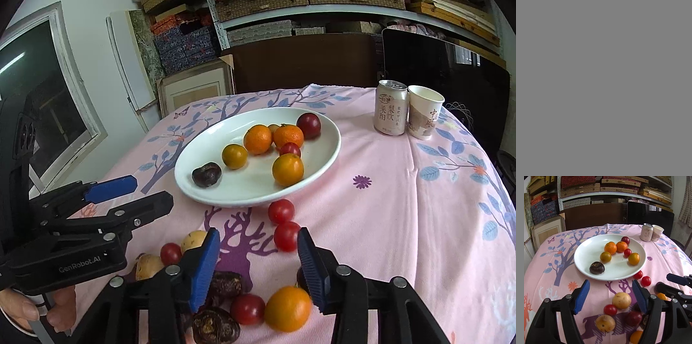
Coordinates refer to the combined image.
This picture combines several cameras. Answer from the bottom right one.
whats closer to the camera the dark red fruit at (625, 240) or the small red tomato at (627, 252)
small red tomato
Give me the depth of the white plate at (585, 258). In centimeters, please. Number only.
27.9
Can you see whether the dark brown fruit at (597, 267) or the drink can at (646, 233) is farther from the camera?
drink can
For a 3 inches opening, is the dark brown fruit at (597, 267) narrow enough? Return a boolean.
True
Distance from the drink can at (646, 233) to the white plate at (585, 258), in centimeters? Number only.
31.8
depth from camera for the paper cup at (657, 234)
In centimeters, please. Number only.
36.5
